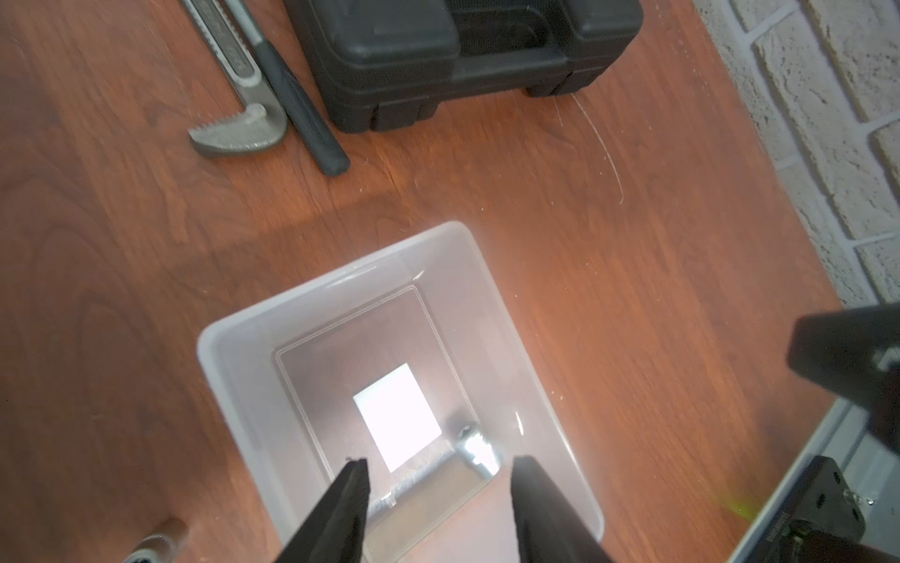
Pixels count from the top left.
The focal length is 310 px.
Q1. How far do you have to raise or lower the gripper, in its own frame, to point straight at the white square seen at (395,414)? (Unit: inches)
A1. Down 2.3 inches.

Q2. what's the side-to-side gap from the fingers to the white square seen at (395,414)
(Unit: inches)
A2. Left 1.1 inches.

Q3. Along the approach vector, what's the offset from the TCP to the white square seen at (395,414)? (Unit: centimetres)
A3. 7.3 centimetres.

